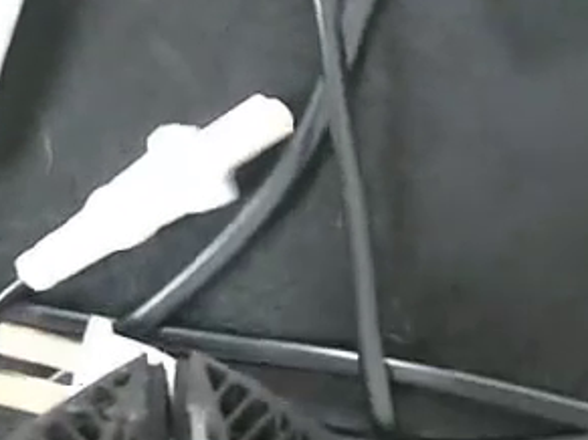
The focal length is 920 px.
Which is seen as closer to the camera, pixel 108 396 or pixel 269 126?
pixel 108 396

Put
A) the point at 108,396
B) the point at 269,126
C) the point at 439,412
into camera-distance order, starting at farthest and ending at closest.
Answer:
1. the point at 439,412
2. the point at 269,126
3. the point at 108,396

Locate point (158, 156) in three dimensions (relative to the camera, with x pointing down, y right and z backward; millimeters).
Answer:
(-11, -22, -152)

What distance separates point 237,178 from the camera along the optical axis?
0.535 ft

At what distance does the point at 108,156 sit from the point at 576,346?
0.092 metres

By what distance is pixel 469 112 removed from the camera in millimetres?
163

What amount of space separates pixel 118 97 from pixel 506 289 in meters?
0.077

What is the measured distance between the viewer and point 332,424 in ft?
0.563

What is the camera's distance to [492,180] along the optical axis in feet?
0.544

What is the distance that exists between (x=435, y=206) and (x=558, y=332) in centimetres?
3.3

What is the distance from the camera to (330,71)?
0.158 meters

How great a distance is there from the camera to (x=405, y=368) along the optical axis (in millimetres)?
168

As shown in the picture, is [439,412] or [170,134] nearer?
[170,134]

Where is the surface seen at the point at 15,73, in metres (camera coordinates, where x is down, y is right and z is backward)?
(-0.025, -0.048, -0.157)

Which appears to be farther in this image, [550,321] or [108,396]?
[550,321]

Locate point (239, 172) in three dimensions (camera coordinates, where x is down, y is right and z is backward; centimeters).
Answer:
(-0.8, -1.0, -16.3)

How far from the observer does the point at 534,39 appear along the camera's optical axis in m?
0.162

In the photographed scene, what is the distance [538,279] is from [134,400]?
83mm

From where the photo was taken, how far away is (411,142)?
0.164 meters

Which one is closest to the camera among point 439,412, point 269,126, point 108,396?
point 108,396

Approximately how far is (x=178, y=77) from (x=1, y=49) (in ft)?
0.100

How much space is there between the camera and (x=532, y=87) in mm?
163

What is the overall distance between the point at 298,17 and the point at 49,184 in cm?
5.2
